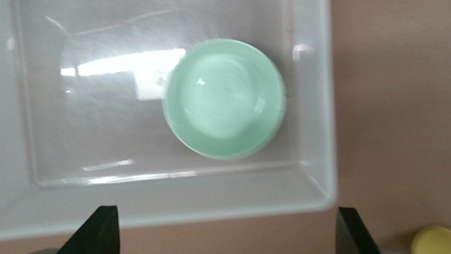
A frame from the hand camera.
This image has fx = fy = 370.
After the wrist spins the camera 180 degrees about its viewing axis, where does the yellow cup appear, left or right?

left

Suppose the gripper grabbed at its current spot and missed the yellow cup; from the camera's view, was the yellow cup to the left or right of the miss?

right

